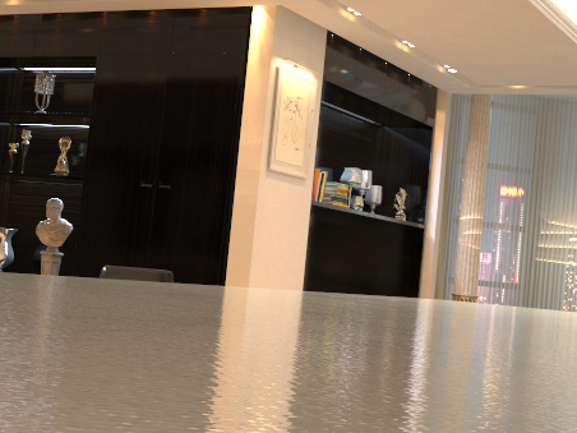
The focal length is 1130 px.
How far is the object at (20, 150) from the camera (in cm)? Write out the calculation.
Edges: (22, 130), (13, 172)
Physical size ~ 34.2 cm
Size in pixels = sqrt((22 - 13)**2 + (172 - 130)**2) = 43 px
Distance = focal length * physical size / size in pixels = 1130 * 34.2 / 43 = 898.7 cm
